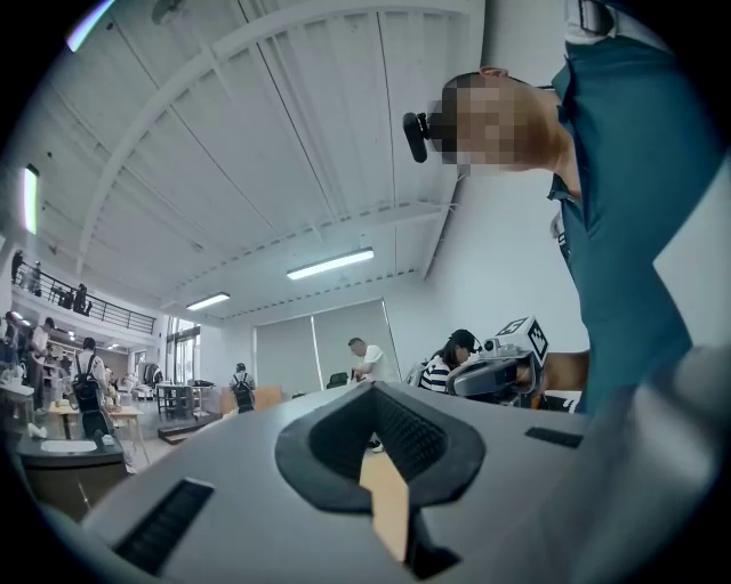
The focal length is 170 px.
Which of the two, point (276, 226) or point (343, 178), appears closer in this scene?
point (343, 178)

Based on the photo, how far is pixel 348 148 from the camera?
3.885ft

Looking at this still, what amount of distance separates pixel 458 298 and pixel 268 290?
11.351 feet

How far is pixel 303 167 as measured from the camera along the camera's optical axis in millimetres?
1242

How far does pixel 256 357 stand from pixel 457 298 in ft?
15.54

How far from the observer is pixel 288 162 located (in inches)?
45.89

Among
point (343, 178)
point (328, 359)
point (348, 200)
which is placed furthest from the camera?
point (328, 359)

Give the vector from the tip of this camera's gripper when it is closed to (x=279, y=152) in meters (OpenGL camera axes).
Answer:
(-0.717, 1.202, -0.948)

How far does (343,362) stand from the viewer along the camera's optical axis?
364.3 centimetres

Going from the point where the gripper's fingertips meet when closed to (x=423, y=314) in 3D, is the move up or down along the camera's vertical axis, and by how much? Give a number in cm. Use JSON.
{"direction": "down", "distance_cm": 35.4}

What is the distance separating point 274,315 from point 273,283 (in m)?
1.32

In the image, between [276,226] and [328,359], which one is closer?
[276,226]

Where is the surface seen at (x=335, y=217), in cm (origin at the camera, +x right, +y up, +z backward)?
(-38.2, 91.6, -190.6)

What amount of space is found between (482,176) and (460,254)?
1039mm

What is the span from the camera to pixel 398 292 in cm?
372.3

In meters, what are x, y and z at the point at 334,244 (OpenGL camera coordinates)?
(-0.476, 0.715, -2.360)

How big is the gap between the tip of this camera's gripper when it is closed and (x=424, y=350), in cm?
363.1

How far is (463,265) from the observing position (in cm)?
207.7

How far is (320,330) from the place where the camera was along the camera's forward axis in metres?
3.87

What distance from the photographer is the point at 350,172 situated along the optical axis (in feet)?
4.63

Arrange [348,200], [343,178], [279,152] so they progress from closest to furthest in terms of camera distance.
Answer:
[279,152] → [343,178] → [348,200]

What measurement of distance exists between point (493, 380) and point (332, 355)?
385.9cm

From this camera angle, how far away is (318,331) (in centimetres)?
387.0

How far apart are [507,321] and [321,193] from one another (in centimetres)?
225.2

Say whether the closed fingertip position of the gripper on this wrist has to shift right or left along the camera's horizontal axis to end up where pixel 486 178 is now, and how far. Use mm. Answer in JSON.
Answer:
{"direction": "right", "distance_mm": 1028}

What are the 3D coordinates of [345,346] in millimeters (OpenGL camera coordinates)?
(-494, -1138, -3721)

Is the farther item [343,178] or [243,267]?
[243,267]
